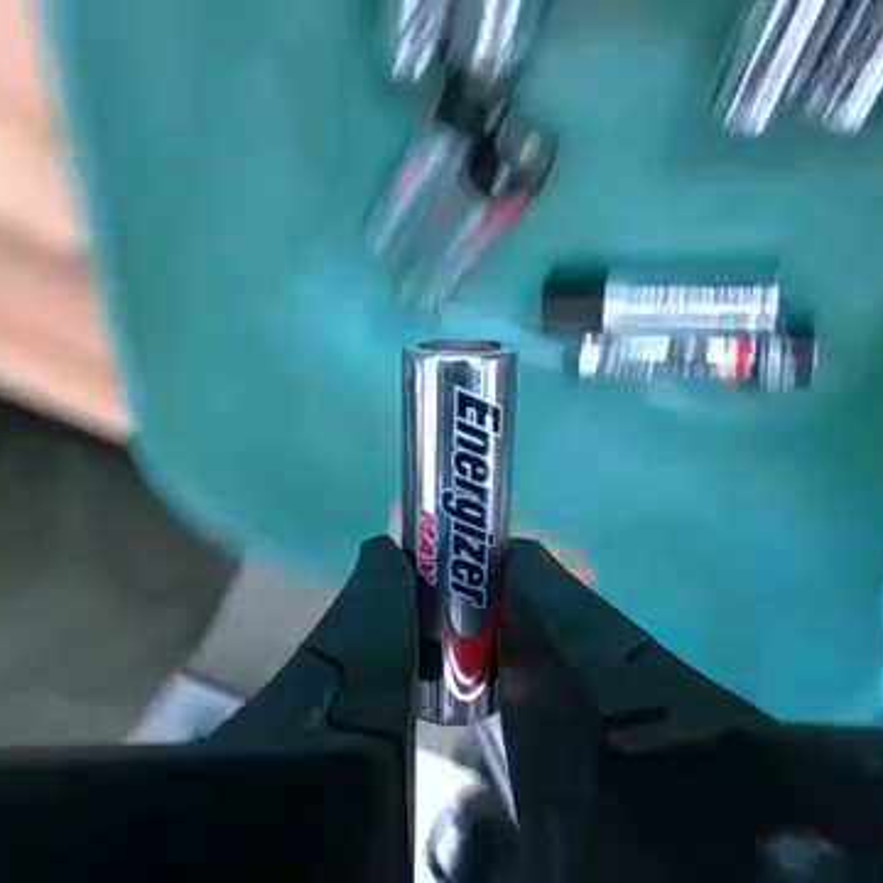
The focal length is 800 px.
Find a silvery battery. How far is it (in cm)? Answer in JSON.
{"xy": [457, 371], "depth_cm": 8.7}
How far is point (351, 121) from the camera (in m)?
0.17
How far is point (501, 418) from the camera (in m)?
0.09
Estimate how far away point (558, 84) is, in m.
0.15
